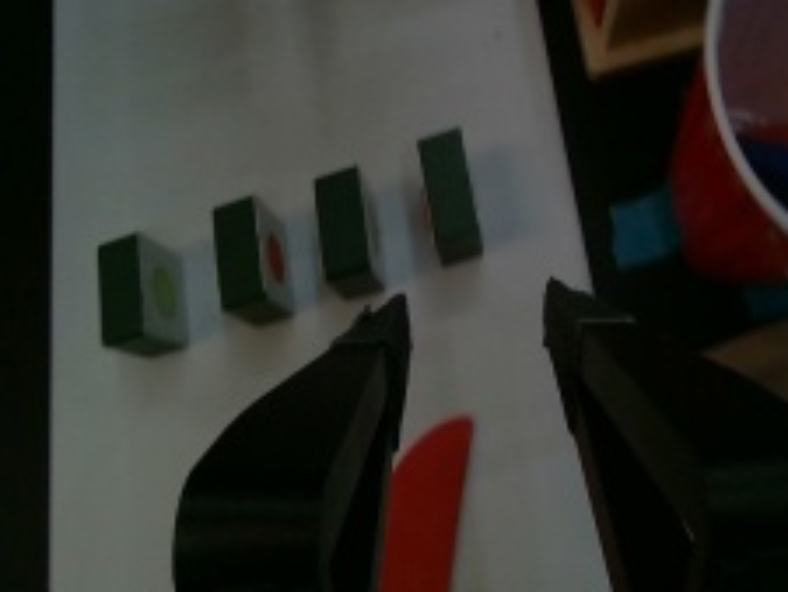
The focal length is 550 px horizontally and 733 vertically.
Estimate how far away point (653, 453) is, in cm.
8.6
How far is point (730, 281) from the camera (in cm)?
25.0
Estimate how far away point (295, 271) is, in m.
0.278
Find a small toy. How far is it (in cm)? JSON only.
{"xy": [141, 285], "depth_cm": 24.7}
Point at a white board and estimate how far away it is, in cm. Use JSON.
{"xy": [190, 78], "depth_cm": 30.6}
